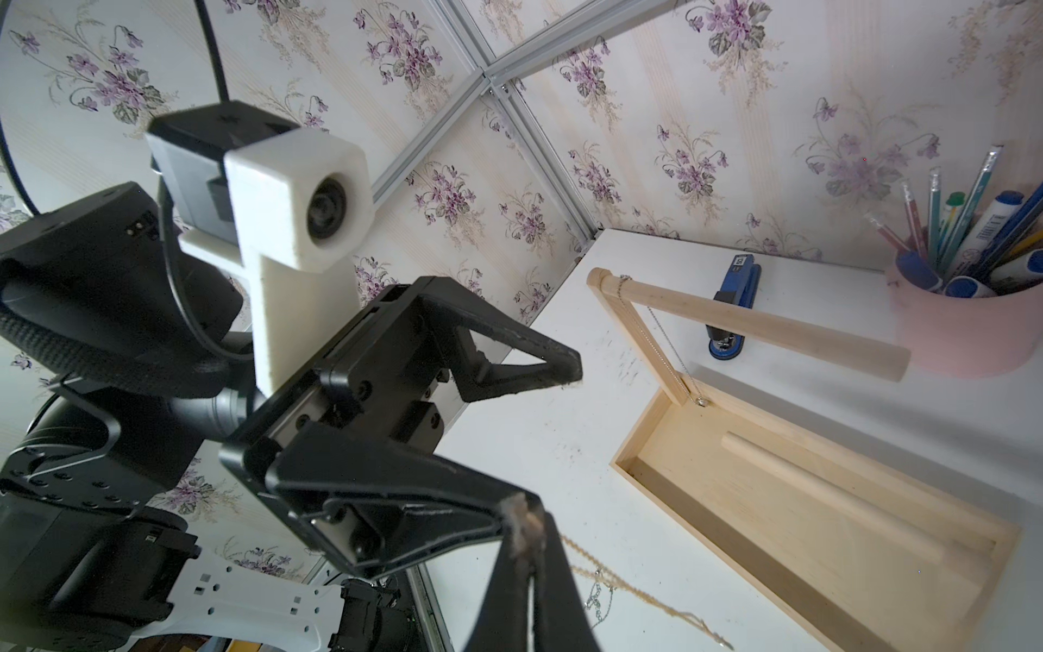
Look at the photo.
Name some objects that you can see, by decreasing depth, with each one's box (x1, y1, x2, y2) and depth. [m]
- blue stapler: [707, 254, 762, 360], 0.505 m
- pencil: [900, 179, 928, 261], 0.336 m
- blue marker: [896, 252, 943, 292], 0.329 m
- wooden tray with handle: [588, 268, 1020, 652], 0.327 m
- green marker: [934, 192, 965, 269], 0.316 m

